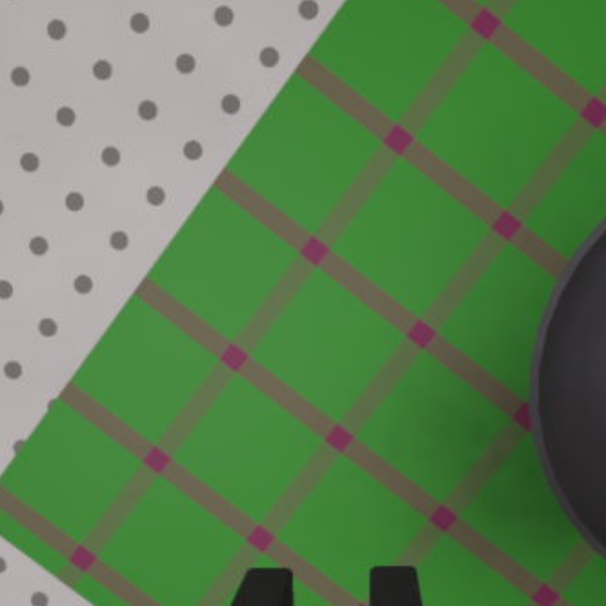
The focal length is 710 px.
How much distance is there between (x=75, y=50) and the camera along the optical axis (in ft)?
0.907

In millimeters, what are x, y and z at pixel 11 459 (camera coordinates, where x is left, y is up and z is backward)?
(113, -62, -281)

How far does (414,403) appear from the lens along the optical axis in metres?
0.261

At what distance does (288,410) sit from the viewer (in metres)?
0.267

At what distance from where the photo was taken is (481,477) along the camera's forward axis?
258 millimetres

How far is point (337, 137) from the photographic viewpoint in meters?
0.264

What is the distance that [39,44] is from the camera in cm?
27.8

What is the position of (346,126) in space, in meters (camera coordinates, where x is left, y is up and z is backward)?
(-0.017, 0.063, -0.263)

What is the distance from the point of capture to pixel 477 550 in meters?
0.258

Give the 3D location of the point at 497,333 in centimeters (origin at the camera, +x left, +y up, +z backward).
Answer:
(-7.2, -1.2, -25.7)

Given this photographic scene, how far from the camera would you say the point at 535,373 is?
217mm

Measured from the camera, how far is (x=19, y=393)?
11.05 inches
